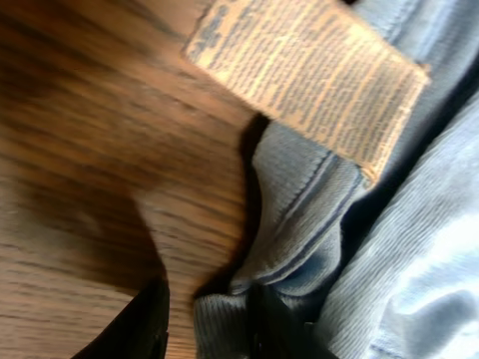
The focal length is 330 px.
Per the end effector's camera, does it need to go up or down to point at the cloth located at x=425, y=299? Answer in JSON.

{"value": "down"}

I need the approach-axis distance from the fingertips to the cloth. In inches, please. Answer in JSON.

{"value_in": 1.0}

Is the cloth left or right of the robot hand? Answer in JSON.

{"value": "right"}

